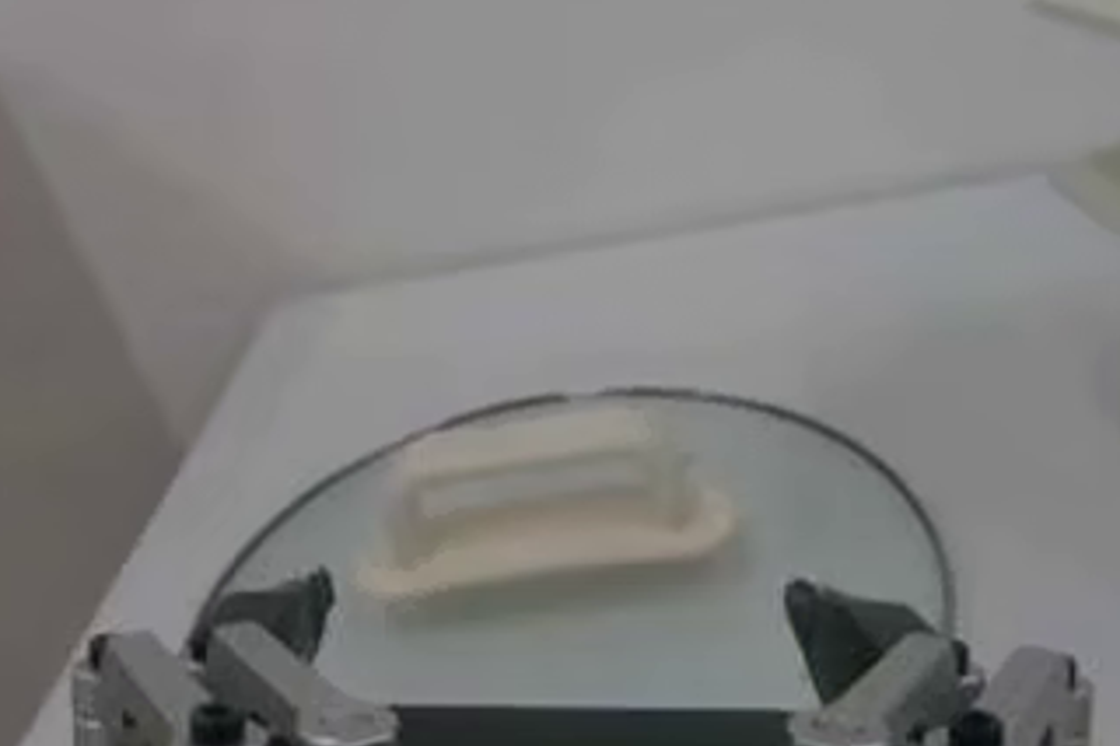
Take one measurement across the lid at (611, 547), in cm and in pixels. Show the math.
Physical span ≈ 28.3 cm
Endpoints: (254, 543), (940, 552)
Apparent span = √((940 - 254)² + (552 - 543)²) = 686 px
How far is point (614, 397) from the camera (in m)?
0.56
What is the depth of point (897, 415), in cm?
49.7
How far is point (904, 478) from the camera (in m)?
0.46
